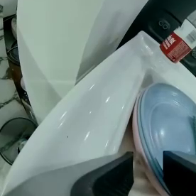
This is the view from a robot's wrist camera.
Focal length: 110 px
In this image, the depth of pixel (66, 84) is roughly 26.5 cm.
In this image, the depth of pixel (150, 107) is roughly 15.3 cm.
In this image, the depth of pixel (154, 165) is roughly 9.4 cm.
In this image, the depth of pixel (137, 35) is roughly 25.7 cm.
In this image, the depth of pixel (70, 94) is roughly 10.5 cm.
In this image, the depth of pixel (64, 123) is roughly 9.2 cm.
